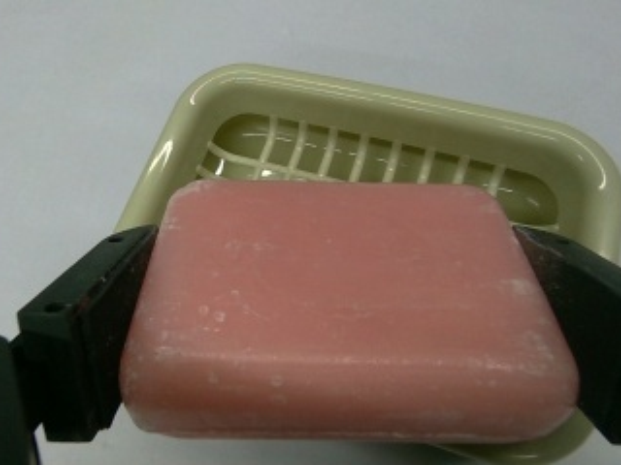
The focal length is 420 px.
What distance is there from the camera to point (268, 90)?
0.124 meters

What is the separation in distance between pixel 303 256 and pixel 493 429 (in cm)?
4.0

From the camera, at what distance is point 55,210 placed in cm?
15.3

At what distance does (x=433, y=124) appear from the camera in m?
0.116

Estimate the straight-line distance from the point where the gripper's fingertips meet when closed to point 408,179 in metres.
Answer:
0.036

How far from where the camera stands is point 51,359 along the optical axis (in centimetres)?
6.2

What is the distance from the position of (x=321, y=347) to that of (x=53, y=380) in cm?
4.1

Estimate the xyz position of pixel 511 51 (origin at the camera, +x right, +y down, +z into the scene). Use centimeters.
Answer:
(7.3, -6.6, 15.6)

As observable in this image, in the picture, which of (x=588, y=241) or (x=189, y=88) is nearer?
(x=588, y=241)

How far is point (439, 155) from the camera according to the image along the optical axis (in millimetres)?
124

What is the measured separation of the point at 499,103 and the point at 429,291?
0.350ft

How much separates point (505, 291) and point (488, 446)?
0.129 feet

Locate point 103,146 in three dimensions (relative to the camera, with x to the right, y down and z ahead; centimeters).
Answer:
(-8.0, -3.3, 16.0)

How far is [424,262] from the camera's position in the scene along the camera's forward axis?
0.075 meters

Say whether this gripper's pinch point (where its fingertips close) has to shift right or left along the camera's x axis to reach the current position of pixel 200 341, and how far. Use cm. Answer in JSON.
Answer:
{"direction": "left", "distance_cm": 2.2}

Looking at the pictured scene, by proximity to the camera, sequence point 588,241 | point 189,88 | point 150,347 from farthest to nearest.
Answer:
point 189,88 > point 588,241 > point 150,347

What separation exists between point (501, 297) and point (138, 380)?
0.059 metres

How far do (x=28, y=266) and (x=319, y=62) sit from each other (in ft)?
0.429

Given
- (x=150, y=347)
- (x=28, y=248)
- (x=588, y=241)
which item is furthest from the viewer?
(x=28, y=248)

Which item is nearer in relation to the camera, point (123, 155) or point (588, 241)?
point (588, 241)

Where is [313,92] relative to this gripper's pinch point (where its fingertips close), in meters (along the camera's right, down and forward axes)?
(-0.004, -0.047, 0.008)

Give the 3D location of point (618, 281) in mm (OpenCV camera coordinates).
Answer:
(49, 8, 69)

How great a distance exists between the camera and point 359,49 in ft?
0.535

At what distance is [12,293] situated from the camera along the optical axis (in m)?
0.143

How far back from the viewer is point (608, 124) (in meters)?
0.143

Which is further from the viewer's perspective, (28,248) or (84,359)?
(28,248)

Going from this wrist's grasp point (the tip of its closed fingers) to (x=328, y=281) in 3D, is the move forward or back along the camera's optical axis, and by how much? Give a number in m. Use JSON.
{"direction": "back", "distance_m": 0.041}
